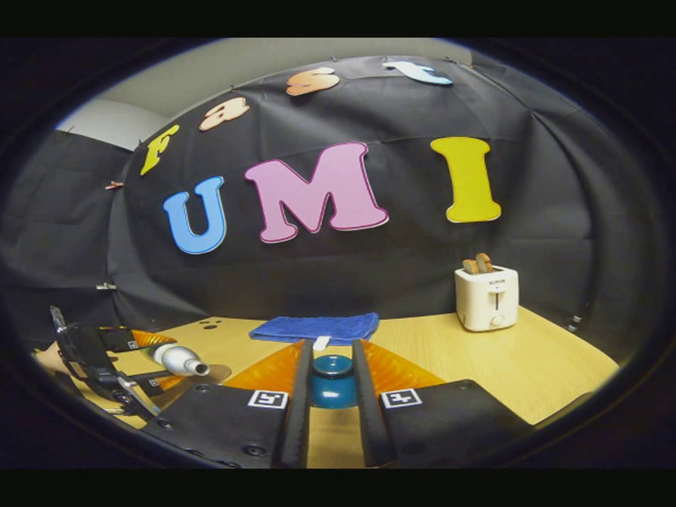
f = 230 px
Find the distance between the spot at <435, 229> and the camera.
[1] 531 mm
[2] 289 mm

[1] 531 mm

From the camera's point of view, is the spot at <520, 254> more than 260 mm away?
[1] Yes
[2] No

[1] Yes

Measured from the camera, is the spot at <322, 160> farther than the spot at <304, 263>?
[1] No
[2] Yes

[1] No

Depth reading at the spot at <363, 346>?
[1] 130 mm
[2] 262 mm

[1] 130 mm

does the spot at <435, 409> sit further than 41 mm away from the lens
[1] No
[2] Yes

[2] Yes

